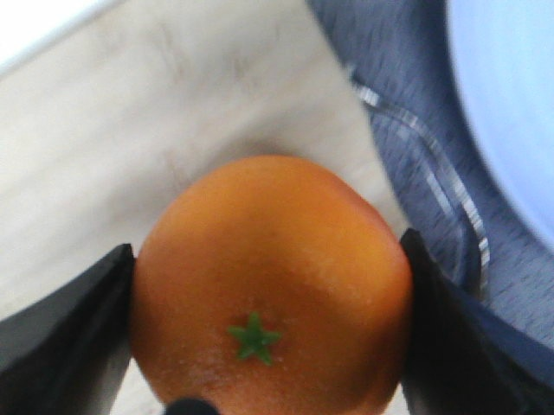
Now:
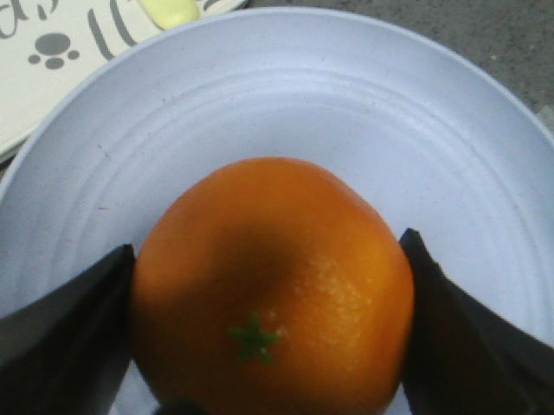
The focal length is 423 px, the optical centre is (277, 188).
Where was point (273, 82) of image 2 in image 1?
out of view
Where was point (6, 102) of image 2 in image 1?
out of view
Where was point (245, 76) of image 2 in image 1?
out of view
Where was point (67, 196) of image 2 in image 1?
out of view
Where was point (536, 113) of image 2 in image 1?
out of view
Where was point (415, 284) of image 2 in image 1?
on the gripper
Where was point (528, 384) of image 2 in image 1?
on the gripper
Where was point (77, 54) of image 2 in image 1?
out of view
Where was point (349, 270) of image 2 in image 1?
moved
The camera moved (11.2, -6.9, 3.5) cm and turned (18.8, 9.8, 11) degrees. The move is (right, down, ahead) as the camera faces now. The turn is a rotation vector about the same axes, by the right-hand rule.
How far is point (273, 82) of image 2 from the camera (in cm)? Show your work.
In image 1: out of view, so can't triangulate
Estimated depth ≈ 18.9 cm
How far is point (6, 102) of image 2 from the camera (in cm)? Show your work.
In image 1: out of view, so can't triangulate
Estimated depth ≈ 17.9 cm
